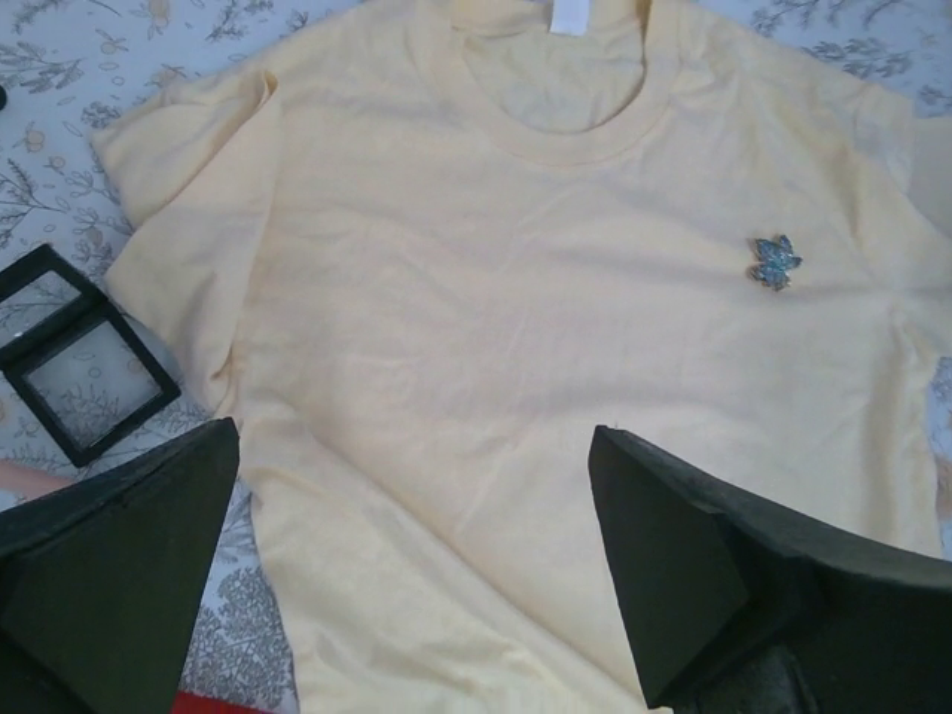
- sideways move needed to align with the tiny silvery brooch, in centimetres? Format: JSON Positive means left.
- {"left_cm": -25}
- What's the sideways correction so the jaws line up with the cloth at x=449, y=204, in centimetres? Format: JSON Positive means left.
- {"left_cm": -2}
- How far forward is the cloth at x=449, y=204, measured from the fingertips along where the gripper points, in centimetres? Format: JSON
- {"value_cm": 27}
